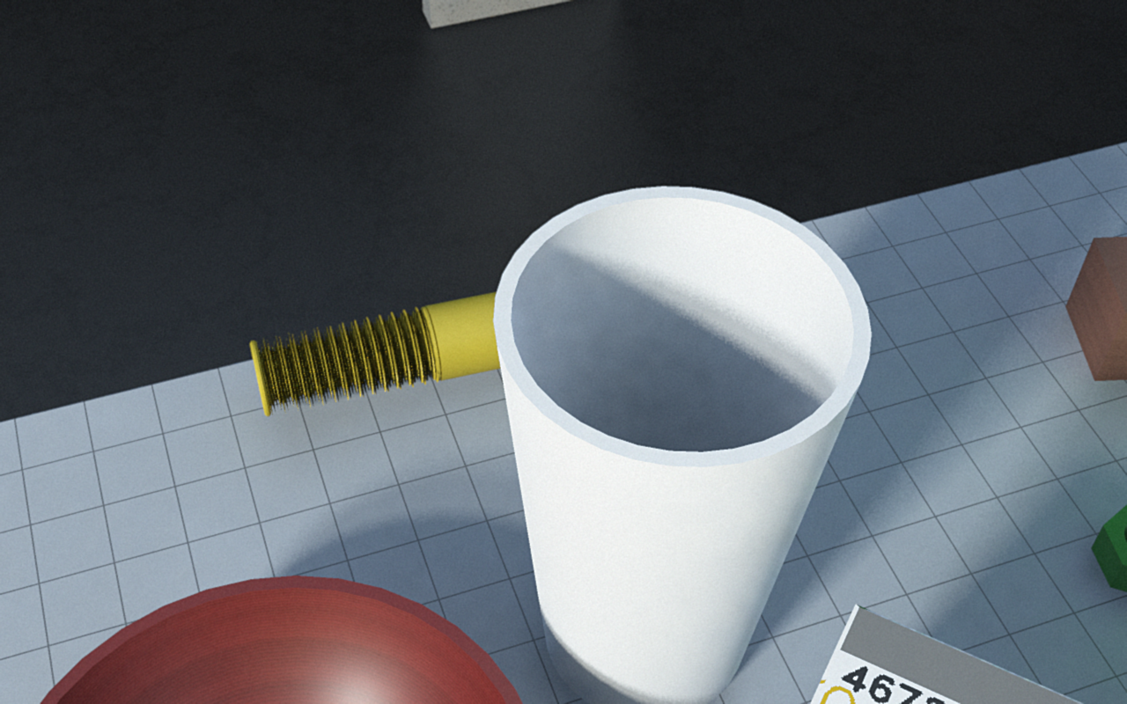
Of the surface at [583, 280] and the surface at [715, 477], the more distant from the viewpoint is the surface at [583, 280].
As the crow flies, the surface at [583, 280] to the surface at [664, 632] is 70 millimetres.
The distance between the lens and the surface at [664, 632] is 285 millimetres.
From the lens, the cup located at [671, 371] is about 306 millimetres away.
